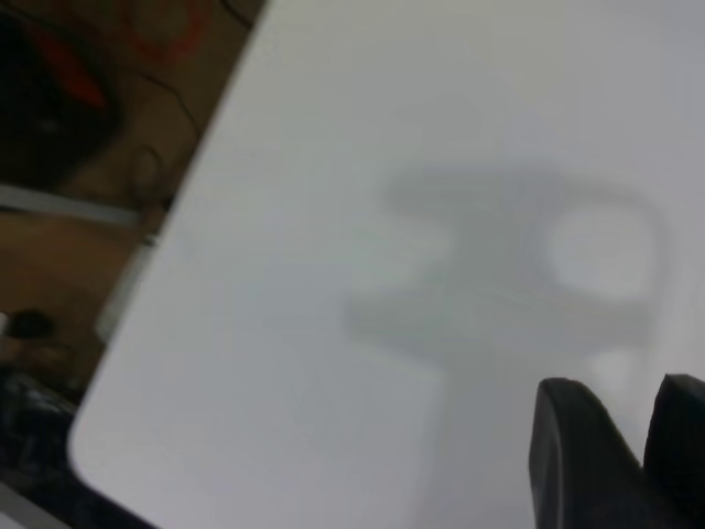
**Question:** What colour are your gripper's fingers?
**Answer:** Black or dark grey.

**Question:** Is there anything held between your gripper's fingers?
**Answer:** No, nothing.

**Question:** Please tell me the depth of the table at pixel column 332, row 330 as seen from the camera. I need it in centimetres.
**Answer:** 40.1

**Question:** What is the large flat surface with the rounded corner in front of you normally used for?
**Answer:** It is a tabletop, normally used for placing things on and working at.

